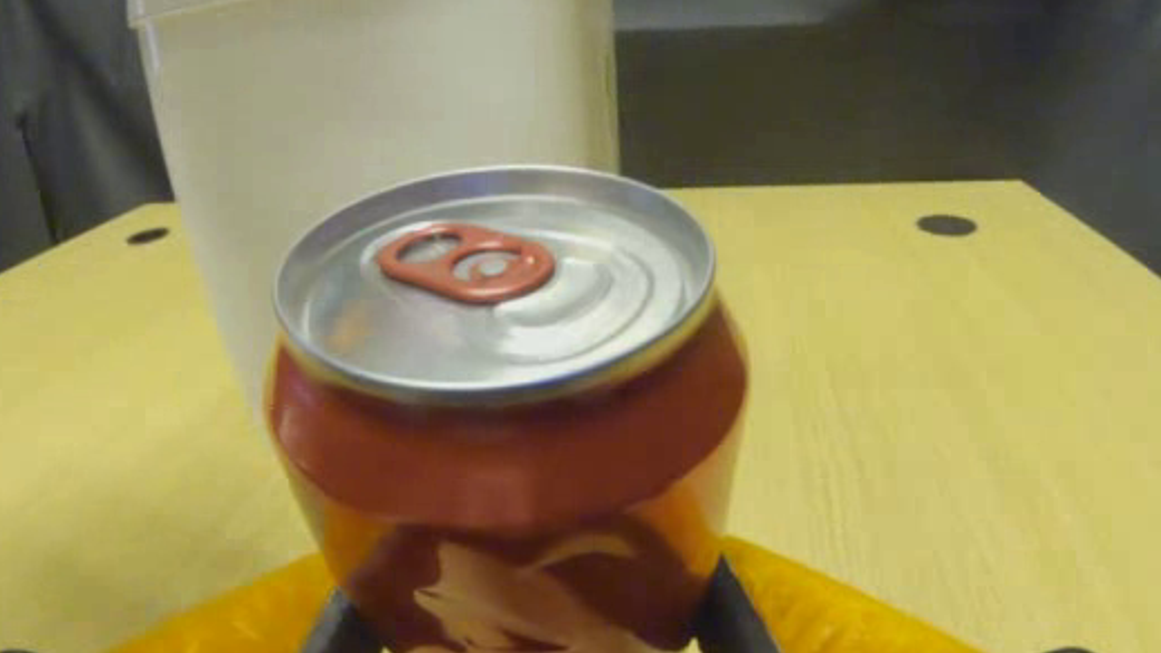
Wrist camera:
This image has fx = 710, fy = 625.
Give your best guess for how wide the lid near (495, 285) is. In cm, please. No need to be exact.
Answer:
Approx. 6 centimetres.
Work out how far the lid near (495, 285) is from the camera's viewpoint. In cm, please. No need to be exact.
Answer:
Approx. 9 centimetres.
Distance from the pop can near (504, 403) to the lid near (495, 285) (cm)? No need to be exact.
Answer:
Approx. 2 centimetres.
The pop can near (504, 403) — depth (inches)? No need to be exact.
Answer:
Approx. 3 inches.
